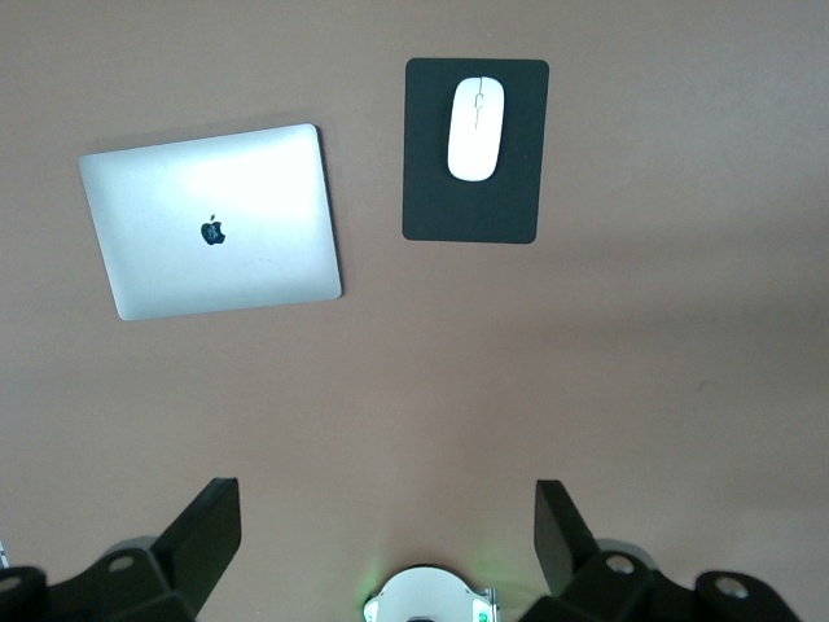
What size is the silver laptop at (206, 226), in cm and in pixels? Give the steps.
Actual span: about 30.1 cm
Edges: (99, 242), (328, 210)
Span in the image = sqrt((328 - 99)^2 + (242 - 210)^2) = 231 px
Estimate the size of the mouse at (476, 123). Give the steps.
Actual span: about 11.4 cm
Edges: (470, 181), (481, 76)
Span in the image = sqrt((481 - 470)^2 + (181 - 76)^2) = 106 px
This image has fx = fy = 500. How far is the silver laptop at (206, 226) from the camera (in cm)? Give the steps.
Depth = focal length * actual span / span in the image = 500 * 30.1 / 231 = 65.2 cm
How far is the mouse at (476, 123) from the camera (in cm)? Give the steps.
Depth = focal length * actual span / span in the image = 500 * 11.4 / 106 = 53.8 cm
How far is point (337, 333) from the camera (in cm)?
65.8
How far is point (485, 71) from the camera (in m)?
0.573
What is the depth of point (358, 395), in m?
0.678
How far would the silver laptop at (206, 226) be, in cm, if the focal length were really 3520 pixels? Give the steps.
Depth = focal length * actual span / span in the image = 3520 * 30.1 / 231 = 458.7 cm
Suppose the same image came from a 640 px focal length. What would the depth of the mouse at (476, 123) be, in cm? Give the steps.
Depth = focal length * actual span / span in the image = 640 * 11.4 / 106 = 68.8 cm
